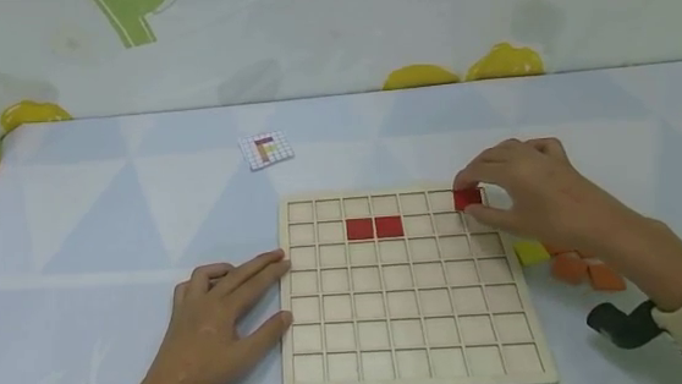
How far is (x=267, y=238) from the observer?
0.594 meters

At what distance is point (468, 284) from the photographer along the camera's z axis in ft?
1.825

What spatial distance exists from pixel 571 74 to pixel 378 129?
0.234 meters

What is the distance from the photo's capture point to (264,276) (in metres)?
0.550

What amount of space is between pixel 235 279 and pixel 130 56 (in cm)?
33.2

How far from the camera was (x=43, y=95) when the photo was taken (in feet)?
2.251

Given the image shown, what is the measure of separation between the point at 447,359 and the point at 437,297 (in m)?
0.060

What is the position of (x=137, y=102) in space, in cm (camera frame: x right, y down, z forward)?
(-26.5, -12.9, 71.0)

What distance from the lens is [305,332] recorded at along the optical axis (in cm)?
53.4

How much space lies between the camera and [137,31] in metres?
0.625

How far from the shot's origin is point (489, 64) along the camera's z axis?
71.0 centimetres

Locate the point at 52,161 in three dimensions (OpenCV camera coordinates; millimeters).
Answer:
(-365, -41, 682)

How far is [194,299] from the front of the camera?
0.515 meters

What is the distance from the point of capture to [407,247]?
0.582 m

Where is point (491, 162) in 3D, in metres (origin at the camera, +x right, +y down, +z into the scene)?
(0.130, -0.030, 0.529)
